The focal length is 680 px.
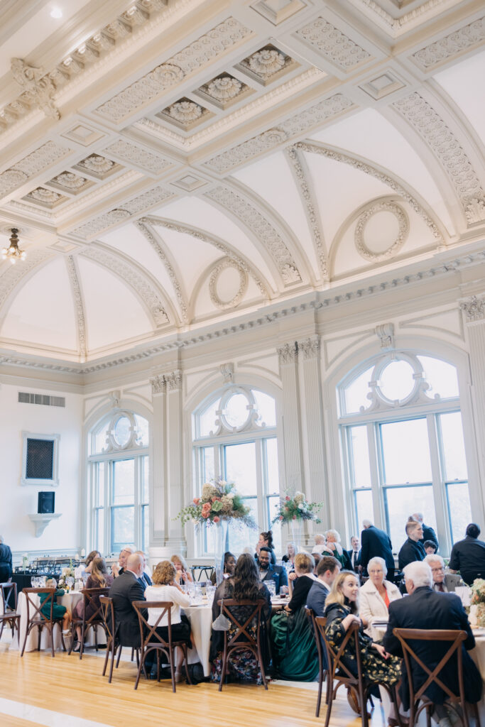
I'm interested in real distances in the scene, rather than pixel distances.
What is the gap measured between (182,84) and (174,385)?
23.8ft

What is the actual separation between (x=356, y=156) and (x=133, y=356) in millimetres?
6834

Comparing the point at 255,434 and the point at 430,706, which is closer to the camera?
the point at 430,706

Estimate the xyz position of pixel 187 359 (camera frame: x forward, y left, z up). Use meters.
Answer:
(13.59, 1.10, 0.08)

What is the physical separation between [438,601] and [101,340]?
12141 mm

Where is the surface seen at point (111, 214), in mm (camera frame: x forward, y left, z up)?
(10500, 2013, 2303)

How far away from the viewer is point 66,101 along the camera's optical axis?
7.56 metres

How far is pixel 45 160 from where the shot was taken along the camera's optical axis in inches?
340

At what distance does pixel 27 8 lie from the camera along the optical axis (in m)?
6.33

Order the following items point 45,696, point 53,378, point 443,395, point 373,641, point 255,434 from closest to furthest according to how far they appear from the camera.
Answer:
1. point 373,641
2. point 45,696
3. point 443,395
4. point 255,434
5. point 53,378

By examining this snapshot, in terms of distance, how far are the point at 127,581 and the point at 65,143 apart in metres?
5.13

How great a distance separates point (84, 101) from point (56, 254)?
5060mm

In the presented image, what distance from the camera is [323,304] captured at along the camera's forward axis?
11.3m

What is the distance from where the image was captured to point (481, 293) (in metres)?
9.35

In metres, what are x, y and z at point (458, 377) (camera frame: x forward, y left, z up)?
(9.56, -3.03, -0.19)

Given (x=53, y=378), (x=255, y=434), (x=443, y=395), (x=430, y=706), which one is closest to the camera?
(x=430, y=706)

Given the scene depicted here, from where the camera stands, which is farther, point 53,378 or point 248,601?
point 53,378

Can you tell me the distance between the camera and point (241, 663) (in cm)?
665

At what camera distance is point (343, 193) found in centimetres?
1062

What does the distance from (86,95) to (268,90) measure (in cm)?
202

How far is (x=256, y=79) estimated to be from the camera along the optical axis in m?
7.57

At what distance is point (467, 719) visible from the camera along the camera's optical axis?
409 cm

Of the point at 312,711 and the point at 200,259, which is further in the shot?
the point at 200,259
